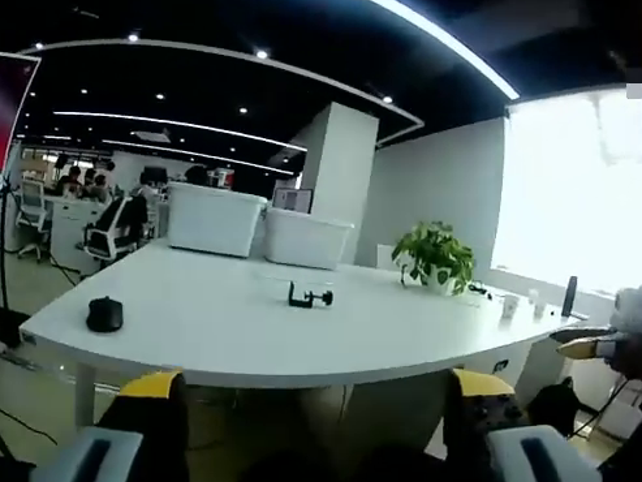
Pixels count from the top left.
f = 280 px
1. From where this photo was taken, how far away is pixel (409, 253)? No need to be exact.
Its depth is about 126 centimeters.
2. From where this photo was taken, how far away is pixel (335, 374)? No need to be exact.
Its depth is about 36 centimeters.
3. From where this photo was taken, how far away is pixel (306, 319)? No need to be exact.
Its depth is about 57 centimeters.
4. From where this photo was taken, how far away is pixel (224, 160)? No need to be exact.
Its depth is about 577 centimeters.
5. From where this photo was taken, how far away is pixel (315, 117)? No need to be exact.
Its depth is about 393 centimeters.
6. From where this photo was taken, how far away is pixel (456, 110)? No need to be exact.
Its depth is about 309 centimeters.
